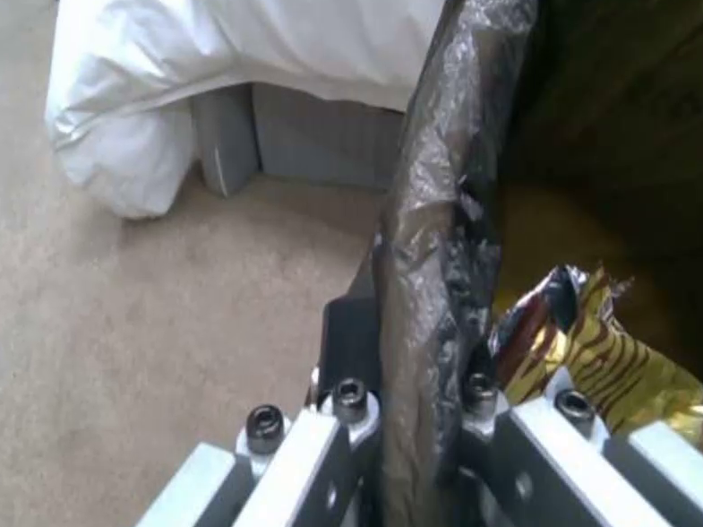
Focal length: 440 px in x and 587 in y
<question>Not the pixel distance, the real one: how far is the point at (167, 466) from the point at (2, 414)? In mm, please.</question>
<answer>Around 249 mm</answer>
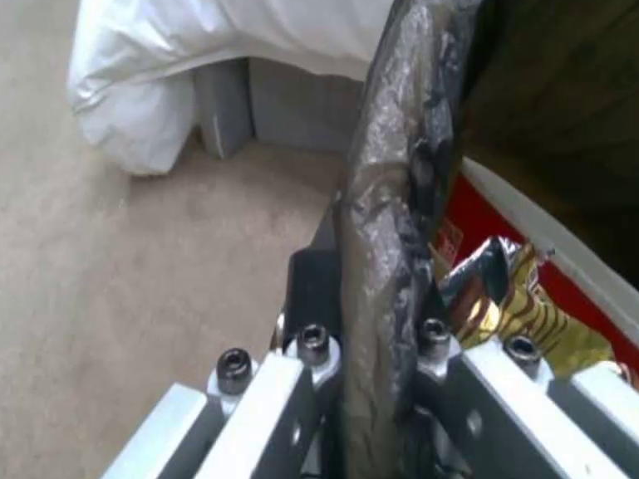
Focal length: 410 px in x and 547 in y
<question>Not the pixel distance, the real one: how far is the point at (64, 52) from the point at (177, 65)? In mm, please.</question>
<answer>Around 599 mm</answer>
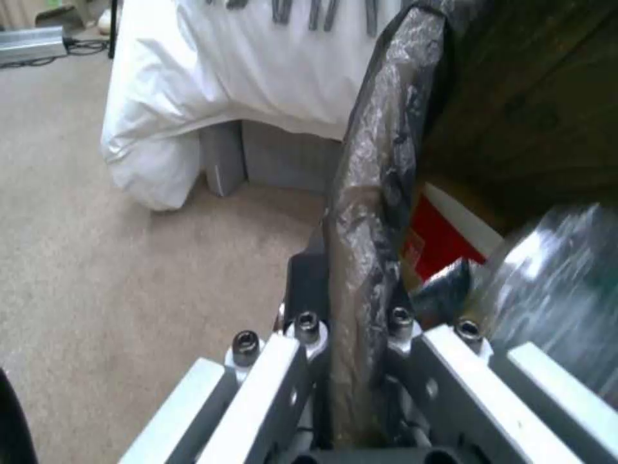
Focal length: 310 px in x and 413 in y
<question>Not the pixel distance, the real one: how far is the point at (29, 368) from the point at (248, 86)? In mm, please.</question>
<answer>Around 587 mm</answer>
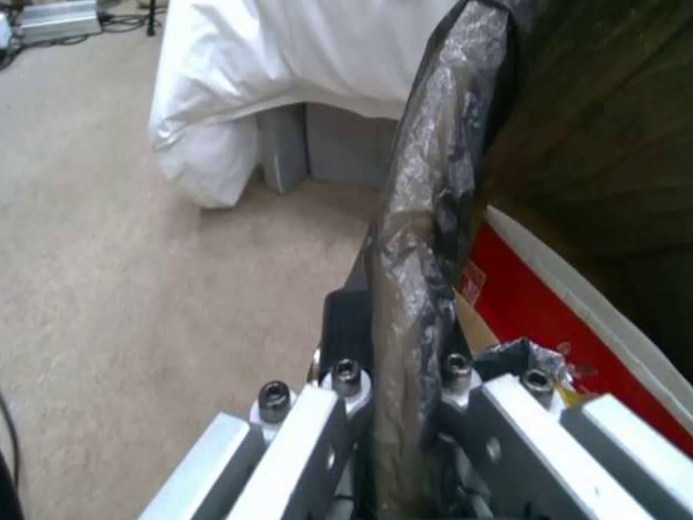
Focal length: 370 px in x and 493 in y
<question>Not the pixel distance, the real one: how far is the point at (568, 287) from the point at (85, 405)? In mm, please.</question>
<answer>Around 700 mm</answer>
